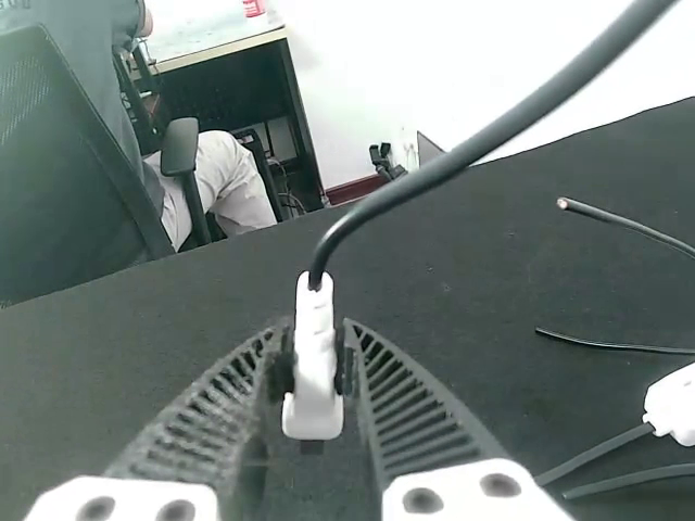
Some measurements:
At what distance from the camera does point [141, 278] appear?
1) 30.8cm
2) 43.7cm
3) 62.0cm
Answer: 2
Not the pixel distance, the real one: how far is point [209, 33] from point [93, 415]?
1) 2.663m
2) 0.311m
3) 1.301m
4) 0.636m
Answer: 3
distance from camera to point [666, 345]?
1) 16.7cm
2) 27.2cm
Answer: 2
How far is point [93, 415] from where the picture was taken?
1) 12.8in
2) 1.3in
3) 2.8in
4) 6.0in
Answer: 1
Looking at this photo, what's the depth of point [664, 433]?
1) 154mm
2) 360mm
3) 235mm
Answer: 3
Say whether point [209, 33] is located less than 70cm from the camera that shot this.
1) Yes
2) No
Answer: 2
